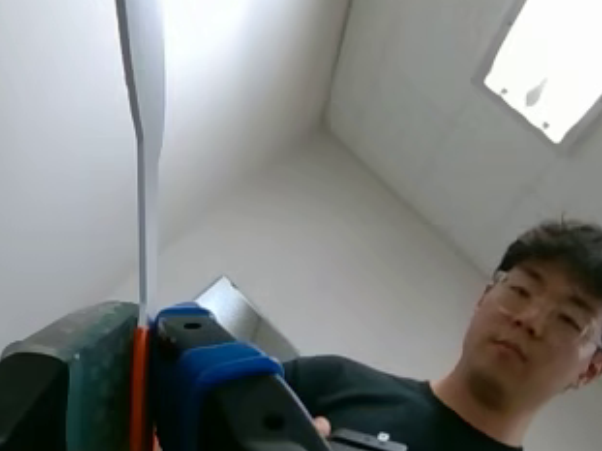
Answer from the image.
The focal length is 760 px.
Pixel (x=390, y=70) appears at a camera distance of 2.32 metres.
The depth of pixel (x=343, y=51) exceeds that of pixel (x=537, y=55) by 0.56 metres.
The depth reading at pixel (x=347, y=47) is 2.40 metres.
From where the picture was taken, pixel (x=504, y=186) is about 2.28 metres away.
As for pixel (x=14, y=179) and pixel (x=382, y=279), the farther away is pixel (x=382, y=279).
